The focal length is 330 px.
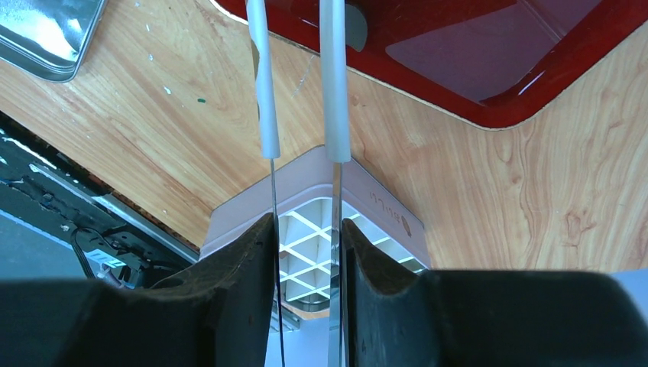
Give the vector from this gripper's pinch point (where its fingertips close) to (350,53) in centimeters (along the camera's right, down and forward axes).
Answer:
(2.5, -9.9, 5.8)

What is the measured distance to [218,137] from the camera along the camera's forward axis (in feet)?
0.916

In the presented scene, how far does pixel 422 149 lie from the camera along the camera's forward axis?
0.285 m

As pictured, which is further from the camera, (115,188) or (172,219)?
(172,219)

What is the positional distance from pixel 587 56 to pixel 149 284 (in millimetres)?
487

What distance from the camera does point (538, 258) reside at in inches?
16.67

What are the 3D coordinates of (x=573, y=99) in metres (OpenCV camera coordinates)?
(0.190, -0.061, 0.244)

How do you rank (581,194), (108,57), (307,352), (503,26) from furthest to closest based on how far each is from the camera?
(307,352) > (581,194) > (108,57) > (503,26)

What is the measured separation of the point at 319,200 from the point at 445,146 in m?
0.120

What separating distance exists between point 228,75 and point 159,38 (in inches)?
1.92

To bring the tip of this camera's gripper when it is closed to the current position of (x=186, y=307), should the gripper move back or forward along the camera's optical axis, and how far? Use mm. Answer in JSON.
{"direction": "back", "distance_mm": 101}

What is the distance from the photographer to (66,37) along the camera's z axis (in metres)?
0.210

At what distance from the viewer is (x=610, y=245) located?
396 mm

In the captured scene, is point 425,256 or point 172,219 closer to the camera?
point 425,256

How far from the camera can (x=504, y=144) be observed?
0.279 m

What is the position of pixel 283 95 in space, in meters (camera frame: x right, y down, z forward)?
(-0.028, -0.065, 0.246)

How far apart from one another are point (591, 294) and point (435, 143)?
0.261m

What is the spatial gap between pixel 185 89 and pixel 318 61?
102mm

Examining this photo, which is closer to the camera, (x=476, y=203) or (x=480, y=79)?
(x=480, y=79)

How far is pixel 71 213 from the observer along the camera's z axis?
36.5 centimetres

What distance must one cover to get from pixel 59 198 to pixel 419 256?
38.4cm

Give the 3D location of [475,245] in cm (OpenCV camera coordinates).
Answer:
(19.0, 7.8, 40.1)

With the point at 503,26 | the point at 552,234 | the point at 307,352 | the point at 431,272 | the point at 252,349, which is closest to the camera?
the point at 431,272

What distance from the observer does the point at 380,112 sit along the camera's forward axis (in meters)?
0.257

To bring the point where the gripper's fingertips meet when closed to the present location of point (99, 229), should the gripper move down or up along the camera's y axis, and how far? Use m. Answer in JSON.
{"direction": "down", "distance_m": 0.040}

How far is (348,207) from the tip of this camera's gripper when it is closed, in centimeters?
11.3

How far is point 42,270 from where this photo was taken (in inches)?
18.53
